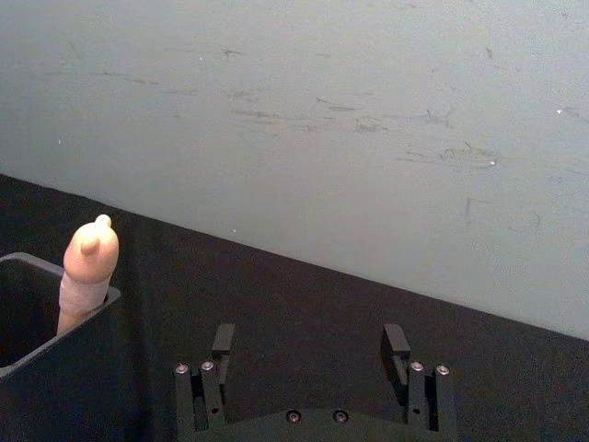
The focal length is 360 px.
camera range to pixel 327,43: 346 mm
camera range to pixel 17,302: 169 mm
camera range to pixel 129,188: 498 mm
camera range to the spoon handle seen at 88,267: 125 mm
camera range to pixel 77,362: 132 mm
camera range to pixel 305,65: 360 mm
